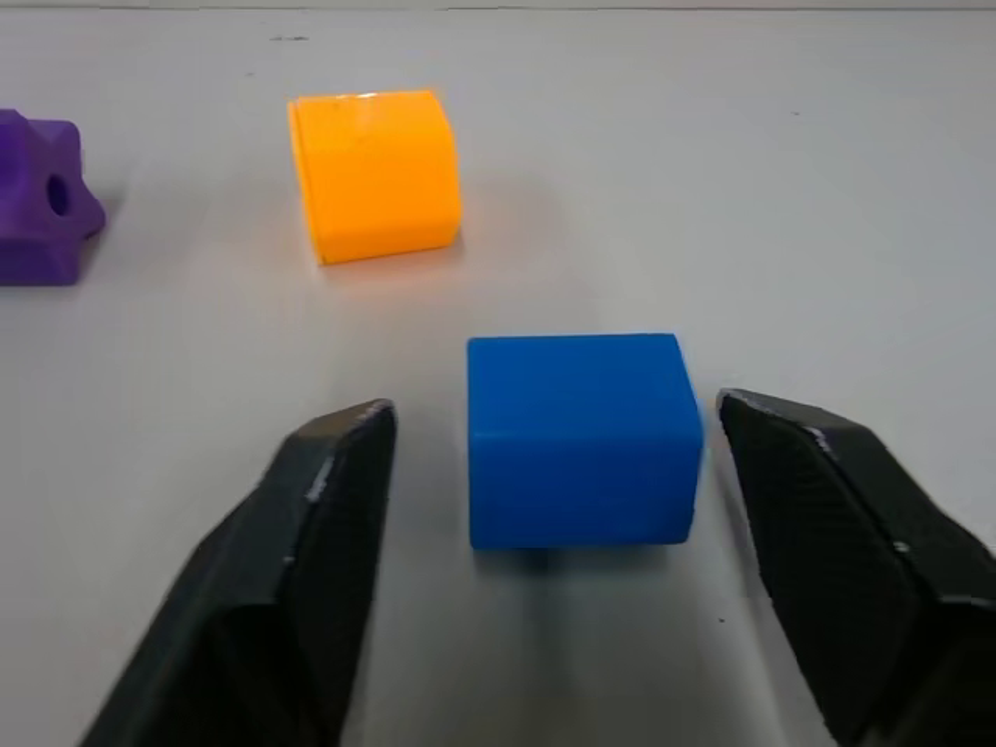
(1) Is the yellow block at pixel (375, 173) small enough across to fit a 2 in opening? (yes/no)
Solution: yes
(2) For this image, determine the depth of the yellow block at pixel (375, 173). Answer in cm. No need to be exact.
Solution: 13 cm
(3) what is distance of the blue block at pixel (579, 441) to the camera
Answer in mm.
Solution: 80 mm
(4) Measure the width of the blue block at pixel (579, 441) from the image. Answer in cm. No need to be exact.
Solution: 3 cm
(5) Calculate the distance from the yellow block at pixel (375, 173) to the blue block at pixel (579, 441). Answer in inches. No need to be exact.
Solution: 3 in
